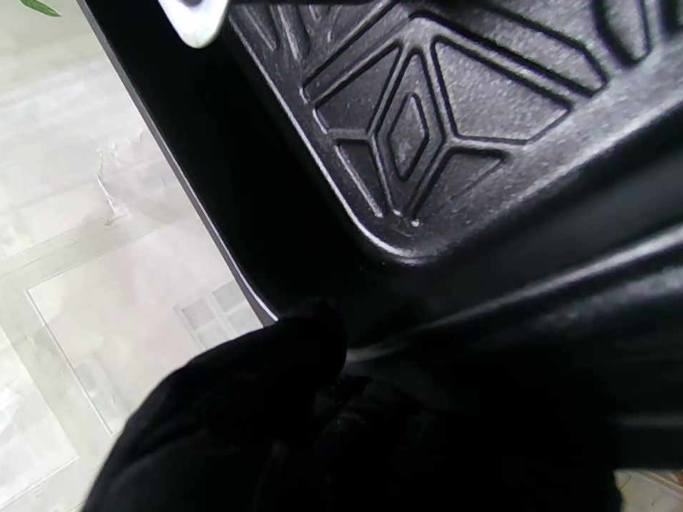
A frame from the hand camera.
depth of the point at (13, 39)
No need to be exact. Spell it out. Fifty-eight centimetres.
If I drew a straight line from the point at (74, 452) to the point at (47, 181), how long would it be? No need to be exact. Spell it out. Thirty-seven centimetres.
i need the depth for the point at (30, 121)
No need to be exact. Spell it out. Fifty-five centimetres.
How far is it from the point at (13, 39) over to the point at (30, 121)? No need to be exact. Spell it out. Sixteen centimetres.
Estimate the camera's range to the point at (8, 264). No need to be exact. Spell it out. Forty-seven centimetres.
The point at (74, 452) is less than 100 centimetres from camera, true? Yes.
